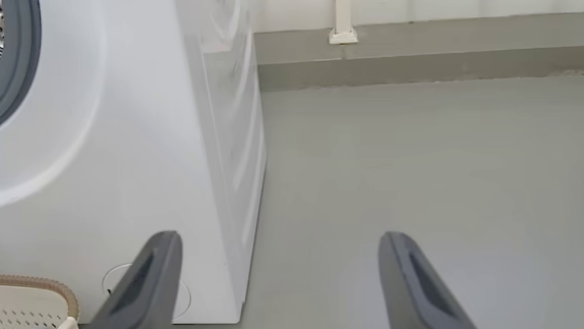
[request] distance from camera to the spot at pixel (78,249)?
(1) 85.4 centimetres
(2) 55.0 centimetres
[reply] (2) 55.0 centimetres
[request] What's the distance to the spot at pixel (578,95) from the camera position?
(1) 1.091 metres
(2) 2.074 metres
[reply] (1) 1.091 metres
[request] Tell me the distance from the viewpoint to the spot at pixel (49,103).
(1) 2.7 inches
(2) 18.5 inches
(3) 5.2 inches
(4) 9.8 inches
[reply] (2) 18.5 inches
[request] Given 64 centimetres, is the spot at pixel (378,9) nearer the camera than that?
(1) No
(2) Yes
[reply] (1) No
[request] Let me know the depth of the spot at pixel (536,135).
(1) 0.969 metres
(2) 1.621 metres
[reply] (1) 0.969 metres
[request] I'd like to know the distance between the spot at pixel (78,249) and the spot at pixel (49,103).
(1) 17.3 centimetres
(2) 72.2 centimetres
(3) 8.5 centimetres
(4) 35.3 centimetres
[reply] (1) 17.3 centimetres
